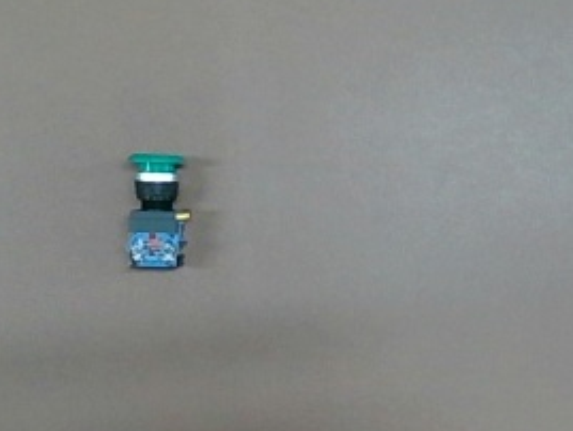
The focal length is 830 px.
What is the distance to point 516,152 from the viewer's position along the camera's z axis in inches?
22.89

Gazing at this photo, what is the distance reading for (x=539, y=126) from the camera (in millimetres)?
580

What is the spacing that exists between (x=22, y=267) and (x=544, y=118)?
0.390m

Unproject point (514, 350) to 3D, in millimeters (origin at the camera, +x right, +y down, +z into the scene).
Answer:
(166, 98, 581)

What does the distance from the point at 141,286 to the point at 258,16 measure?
20.9cm

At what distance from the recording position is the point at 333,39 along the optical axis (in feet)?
1.950

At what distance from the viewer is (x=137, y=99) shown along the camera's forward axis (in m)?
0.608

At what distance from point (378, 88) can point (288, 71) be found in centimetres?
6.4

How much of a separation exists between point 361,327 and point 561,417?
0.162 meters

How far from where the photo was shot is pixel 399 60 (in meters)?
0.590

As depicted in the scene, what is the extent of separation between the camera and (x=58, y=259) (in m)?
0.614

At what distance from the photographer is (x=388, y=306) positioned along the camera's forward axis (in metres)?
0.590

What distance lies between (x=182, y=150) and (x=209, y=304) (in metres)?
0.111

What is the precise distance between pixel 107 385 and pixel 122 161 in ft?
0.536

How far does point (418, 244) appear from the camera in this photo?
1.931ft

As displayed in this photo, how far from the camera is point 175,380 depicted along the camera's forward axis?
60.6 centimetres

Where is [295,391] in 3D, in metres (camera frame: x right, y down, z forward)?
(0.007, 0.129, 0.597)

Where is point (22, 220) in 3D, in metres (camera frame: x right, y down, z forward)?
(-0.189, 0.005, 0.617)
